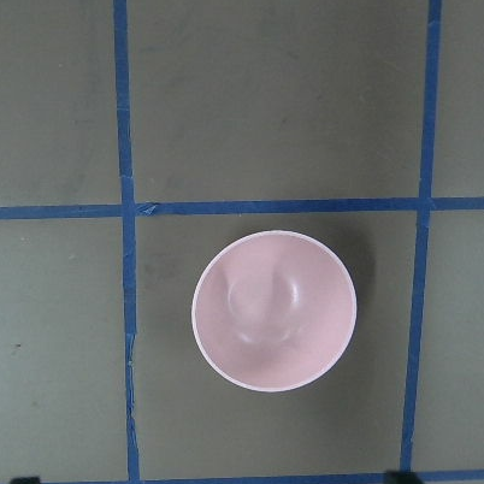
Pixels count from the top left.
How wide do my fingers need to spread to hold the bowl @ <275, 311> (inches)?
4.7 inches or so.
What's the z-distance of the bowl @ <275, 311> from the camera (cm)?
I'd estimate 45.2 centimetres.
